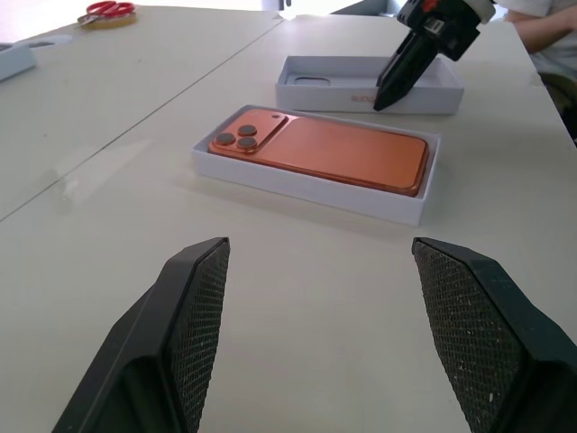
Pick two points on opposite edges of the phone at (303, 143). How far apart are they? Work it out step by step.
Real span ~ 15.9 cm
Edge pixels: (224, 128), (424, 168)
Span in the image = sqrt((424 - 224)**2 + (168 - 128)**2) = 204 px
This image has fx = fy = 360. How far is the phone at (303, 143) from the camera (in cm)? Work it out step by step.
Depth = focal length * real span / span in the image = 360 * 15.9 / 204 = 28.1 cm
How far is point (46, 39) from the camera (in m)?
0.640
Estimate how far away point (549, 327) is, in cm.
6.0
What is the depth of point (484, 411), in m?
0.067
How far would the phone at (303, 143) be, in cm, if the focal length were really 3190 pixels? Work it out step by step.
Depth = focal length * real span / span in the image = 3190 * 15.9 / 204 = 248.6 cm
